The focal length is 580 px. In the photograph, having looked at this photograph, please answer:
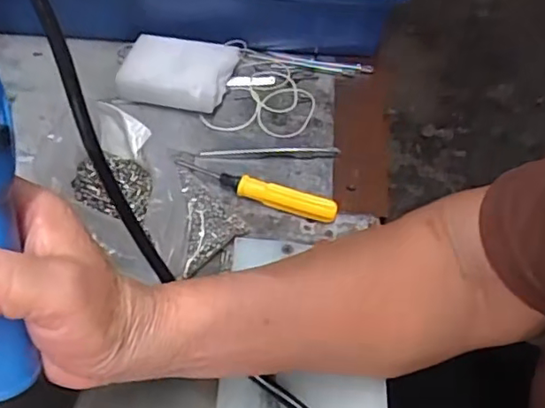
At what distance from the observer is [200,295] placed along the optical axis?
0.870 feet

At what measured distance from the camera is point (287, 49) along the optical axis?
0.489 metres

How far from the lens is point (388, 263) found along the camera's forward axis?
0.296m

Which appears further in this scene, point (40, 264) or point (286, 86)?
point (286, 86)

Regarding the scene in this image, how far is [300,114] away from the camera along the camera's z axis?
45.3 cm

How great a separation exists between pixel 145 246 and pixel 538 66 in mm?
1267

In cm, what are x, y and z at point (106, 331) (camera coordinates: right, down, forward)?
(-6.5, 5.0, 22.8)

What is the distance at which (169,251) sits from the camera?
1.120 feet

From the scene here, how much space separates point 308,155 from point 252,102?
69 millimetres

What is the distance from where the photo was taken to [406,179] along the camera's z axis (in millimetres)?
1168

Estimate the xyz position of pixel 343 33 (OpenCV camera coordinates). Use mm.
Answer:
(58, -139, 470)

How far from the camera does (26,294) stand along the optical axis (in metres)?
0.201

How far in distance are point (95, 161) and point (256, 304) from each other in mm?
101

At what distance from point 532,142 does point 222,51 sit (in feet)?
3.303

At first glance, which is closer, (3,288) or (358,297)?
(3,288)

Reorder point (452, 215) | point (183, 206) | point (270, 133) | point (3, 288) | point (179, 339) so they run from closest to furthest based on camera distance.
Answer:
1. point (3, 288)
2. point (179, 339)
3. point (452, 215)
4. point (183, 206)
5. point (270, 133)

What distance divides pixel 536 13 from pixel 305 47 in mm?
1100

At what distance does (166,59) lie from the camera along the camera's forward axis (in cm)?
45.0

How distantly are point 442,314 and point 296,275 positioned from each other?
7.8 centimetres

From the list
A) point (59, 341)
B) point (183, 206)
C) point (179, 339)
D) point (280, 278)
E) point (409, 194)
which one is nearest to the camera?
point (59, 341)

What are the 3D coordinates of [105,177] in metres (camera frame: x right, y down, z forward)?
(-0.080, -0.013, 0.275)

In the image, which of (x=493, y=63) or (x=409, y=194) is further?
(x=493, y=63)

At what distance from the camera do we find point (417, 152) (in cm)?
121.5
